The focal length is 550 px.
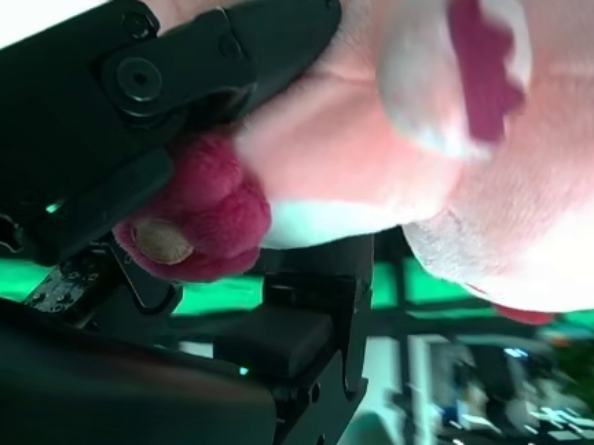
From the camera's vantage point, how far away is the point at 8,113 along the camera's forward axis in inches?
2.73

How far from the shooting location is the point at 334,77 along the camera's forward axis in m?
0.102

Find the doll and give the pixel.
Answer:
(534, 122)

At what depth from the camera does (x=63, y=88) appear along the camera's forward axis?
0.073 metres

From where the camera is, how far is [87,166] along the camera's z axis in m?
0.074

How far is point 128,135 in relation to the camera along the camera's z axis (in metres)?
0.076
